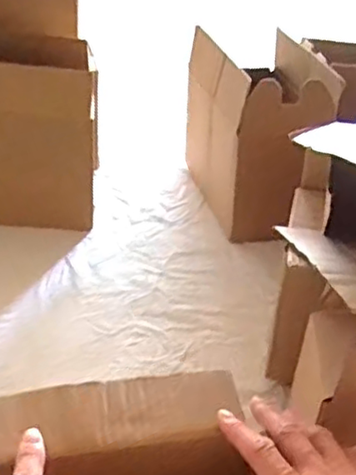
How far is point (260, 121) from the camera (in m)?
0.84
